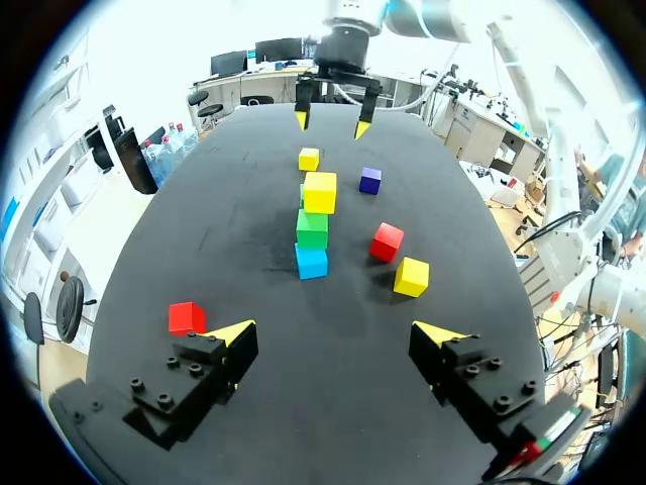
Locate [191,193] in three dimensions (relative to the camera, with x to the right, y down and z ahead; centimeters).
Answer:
(-25.7, -9.7, 31.5)

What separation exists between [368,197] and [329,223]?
0.087m

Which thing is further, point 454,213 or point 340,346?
point 454,213

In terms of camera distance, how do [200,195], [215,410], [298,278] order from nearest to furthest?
[215,410] < [298,278] < [200,195]

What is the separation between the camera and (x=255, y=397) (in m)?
0.153

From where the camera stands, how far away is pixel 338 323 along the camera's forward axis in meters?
0.207

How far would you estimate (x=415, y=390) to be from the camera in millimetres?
165

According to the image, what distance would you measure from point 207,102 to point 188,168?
330.8 centimetres

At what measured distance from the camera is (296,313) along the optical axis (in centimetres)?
21.0

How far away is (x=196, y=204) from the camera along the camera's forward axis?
11.70 inches

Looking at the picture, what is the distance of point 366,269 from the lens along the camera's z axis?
0.248 meters

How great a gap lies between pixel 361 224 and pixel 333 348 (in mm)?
167

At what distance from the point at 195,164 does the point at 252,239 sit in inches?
11.47

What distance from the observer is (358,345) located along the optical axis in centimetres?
19.4

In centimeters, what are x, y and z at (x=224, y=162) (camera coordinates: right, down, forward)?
(-22.5, -17.7, 37.7)

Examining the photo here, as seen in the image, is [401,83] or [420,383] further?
[401,83]

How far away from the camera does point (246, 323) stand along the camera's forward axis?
0.099 metres
